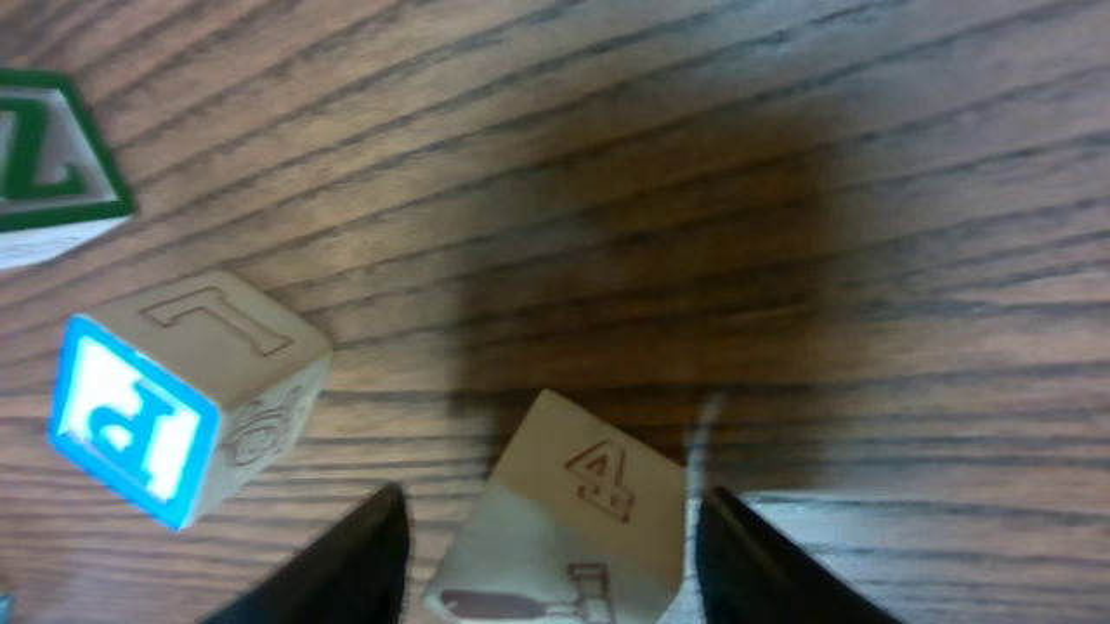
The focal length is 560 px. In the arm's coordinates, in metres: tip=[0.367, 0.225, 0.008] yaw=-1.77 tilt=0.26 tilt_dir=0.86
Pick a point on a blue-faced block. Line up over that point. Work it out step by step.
Blue-faced block: pixel (195, 366)
Where the gripper would land: (548, 515)
Offset right in the picture ~ -0.056 m
Offset up in the picture ~ 0.026 m
Picture right, in the arm's axes = (cos(yaw), sin(yaw)) = (cos(-1.77), sin(-1.77)) = (-0.198, -0.980)
Picture up, in the arm's axes = (-sin(yaw), cos(yaw)) = (0.980, -0.198)
Move = offset right * picture right + offset up * picture up = -0.056 * (-0.198, -0.980) + 0.026 * (0.980, -0.198) = (0.037, 0.050) m
Goal = tip + move = (0.367, 0.225) + (0.037, 0.050) = (0.404, 0.275) m
Length of the move = sqrt(0.037**2 + 0.050**2) = 0.062 m
Lined up before moving (within 0.02 m)? 0.062 >= 0.02, so no
